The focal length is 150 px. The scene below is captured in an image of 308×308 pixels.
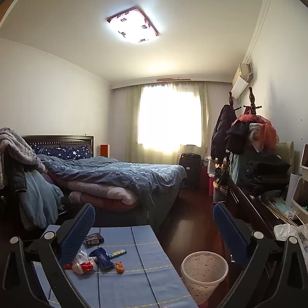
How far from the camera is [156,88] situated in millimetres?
3375

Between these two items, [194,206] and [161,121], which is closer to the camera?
[194,206]

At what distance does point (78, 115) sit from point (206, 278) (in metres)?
3.271

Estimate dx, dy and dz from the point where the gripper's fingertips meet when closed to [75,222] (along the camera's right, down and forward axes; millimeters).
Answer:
(-55, 2, -45)

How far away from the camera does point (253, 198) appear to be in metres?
0.743

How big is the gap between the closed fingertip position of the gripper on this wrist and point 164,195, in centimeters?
126.2

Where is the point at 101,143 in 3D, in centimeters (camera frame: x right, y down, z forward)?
(-132.7, -27.3, 353.1)

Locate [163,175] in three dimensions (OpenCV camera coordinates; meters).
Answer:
(0.096, 0.214, 1.440)

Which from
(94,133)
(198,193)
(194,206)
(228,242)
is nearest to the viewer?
(228,242)

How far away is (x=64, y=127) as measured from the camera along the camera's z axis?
2.401 meters

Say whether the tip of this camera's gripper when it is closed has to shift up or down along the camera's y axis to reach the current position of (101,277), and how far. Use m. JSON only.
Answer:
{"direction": "down", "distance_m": 0.361}

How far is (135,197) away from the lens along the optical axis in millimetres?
815

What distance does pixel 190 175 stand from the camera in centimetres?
290.5

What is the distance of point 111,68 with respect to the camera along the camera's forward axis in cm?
279.5

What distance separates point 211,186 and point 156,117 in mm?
1994

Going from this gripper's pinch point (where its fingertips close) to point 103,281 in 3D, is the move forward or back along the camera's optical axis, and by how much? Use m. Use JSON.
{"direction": "forward", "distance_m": 0.184}

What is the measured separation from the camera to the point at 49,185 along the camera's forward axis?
32.04 inches

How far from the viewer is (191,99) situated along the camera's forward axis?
10.291 ft

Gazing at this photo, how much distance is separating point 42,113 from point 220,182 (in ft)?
9.831

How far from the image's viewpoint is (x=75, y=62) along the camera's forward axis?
2.255 m

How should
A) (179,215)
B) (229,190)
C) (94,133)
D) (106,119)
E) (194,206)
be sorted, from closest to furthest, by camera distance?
(229,190) < (179,215) < (194,206) < (94,133) < (106,119)

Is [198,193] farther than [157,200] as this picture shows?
Yes

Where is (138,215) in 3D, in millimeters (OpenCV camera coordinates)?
(-95, 366, 816)

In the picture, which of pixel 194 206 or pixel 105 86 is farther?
pixel 105 86

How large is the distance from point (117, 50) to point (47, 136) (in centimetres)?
193.8

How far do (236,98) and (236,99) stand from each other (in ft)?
0.521

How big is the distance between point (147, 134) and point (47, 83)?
2.517 meters
